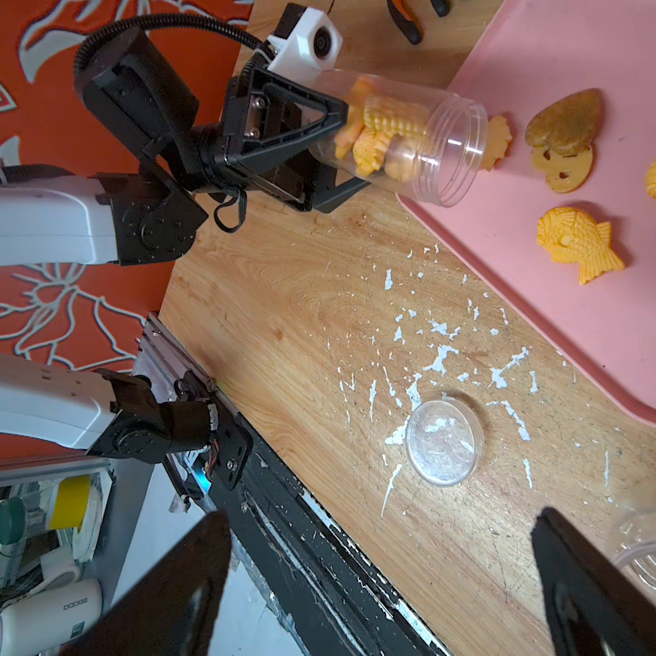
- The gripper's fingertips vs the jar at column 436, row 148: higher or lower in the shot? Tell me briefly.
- In the shot, the gripper's fingertips appear lower than the jar at column 436, row 148.
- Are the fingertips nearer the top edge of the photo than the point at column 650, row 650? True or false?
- True.
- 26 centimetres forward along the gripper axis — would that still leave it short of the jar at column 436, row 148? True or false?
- False
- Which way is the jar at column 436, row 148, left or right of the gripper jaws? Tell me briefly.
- The jar at column 436, row 148? right.
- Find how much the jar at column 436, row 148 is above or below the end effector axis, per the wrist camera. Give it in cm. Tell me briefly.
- Shift 7.5 centimetres up to line up.
